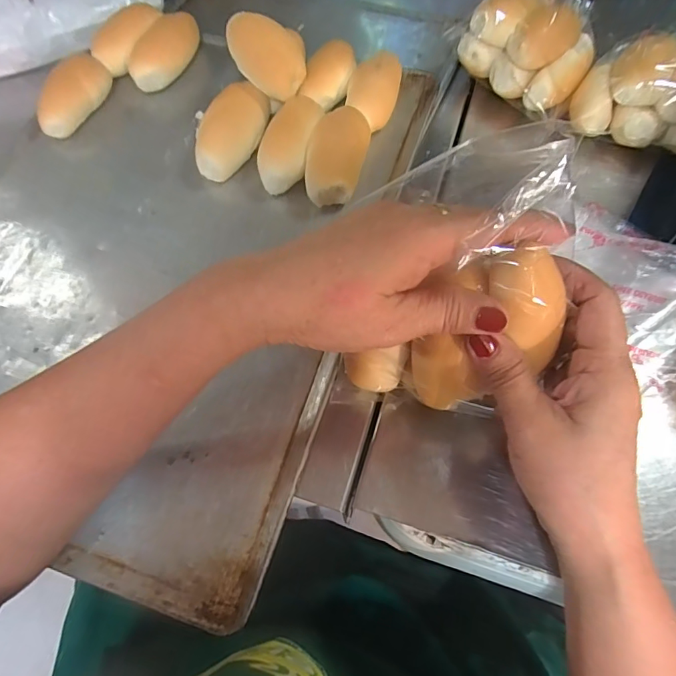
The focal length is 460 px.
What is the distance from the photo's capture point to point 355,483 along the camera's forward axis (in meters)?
0.27

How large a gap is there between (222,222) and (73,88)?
0.560 feet

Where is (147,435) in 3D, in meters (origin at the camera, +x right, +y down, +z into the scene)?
(-0.089, 0.046, 0.217)

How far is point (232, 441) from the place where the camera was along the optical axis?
277mm

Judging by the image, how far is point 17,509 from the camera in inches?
7.76

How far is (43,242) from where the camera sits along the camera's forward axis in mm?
353

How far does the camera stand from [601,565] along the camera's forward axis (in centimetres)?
19.9

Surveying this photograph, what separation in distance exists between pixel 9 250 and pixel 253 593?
30.2cm

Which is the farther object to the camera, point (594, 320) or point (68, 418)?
point (594, 320)

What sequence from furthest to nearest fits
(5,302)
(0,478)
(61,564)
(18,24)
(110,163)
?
(18,24) > (110,163) > (5,302) > (61,564) > (0,478)

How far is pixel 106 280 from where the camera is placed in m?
0.34

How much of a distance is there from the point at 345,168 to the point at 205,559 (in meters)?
0.28

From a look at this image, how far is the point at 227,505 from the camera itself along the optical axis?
0.856ft

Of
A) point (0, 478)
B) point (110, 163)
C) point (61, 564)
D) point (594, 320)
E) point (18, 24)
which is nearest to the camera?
point (0, 478)

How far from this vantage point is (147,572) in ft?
0.81

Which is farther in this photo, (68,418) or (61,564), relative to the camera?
(61,564)

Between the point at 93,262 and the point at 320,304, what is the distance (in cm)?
22.9

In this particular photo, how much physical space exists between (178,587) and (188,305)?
15.2cm

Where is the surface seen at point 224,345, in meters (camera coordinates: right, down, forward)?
(-0.049, 0.003, 0.201)

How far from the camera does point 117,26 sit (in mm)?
414

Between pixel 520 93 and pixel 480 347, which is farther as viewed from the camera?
pixel 520 93

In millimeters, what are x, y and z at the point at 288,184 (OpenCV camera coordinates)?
(-38, -118, 354)

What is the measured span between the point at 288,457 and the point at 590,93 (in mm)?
375
